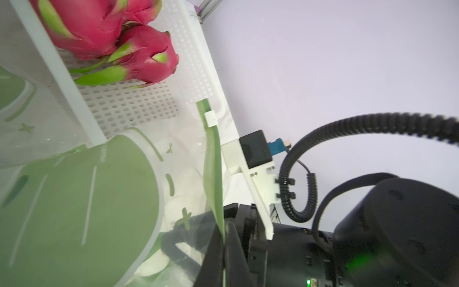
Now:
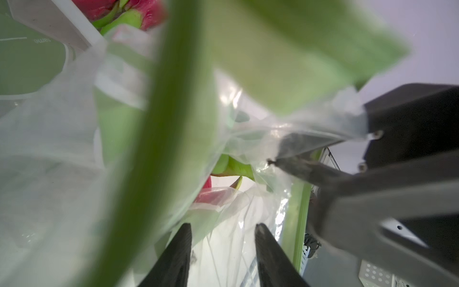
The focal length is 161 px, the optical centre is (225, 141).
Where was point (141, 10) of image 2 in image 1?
[127, 68]
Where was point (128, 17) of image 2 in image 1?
[112, 71]
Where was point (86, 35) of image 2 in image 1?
[63, 88]
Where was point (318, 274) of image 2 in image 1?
out of view
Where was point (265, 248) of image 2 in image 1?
on the gripper
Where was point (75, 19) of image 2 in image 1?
[58, 74]
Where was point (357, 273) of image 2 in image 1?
out of view
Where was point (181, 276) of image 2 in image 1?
on the gripper
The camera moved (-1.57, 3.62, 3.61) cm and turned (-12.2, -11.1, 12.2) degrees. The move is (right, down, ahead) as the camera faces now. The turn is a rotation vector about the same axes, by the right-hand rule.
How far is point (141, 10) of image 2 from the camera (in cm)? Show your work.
Match in image 1: (127, 68)
Lens distortion: small, but non-square pixels can throw off triangulation
Depth ≈ 22.5 cm
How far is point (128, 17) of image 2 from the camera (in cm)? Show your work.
Match in image 1: (112, 71)
Lens distortion: small, but non-square pixels can throw off triangulation
Depth ≈ 21.4 cm
